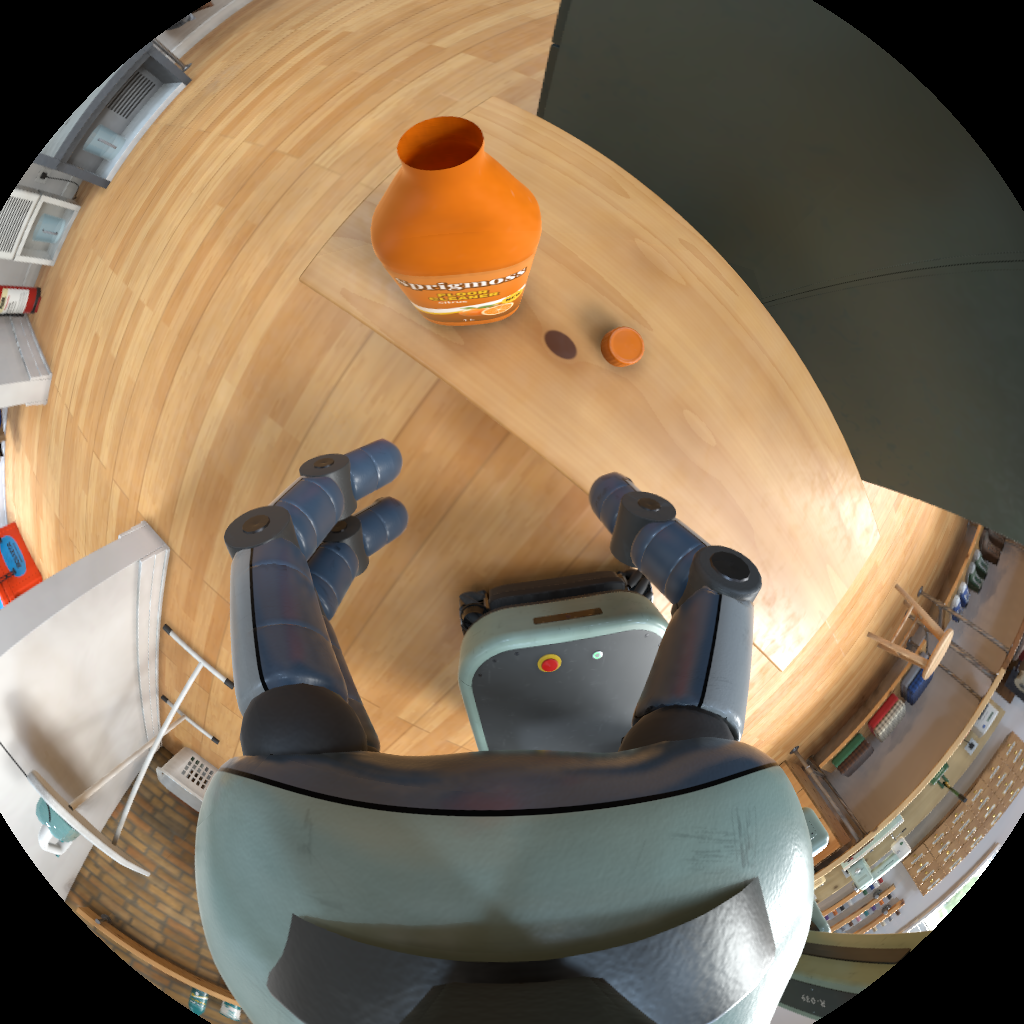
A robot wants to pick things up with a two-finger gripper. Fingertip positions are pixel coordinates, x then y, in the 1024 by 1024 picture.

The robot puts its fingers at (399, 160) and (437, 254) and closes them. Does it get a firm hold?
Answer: Yes

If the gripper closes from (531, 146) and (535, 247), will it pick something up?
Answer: No

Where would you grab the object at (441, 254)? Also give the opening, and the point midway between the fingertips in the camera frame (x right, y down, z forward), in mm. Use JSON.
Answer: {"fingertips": [[448, 158], [551, 189]], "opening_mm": 53, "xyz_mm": [-6, -158, 113]}

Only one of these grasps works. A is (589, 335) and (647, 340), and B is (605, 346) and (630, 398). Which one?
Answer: A

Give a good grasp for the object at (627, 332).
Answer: [[606, 322], [630, 374]]

